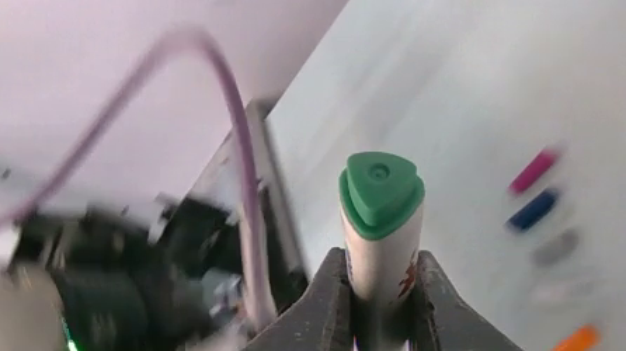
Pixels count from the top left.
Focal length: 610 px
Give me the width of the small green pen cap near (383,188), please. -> 14 millimeters
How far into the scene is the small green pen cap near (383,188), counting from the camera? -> 103 millimeters
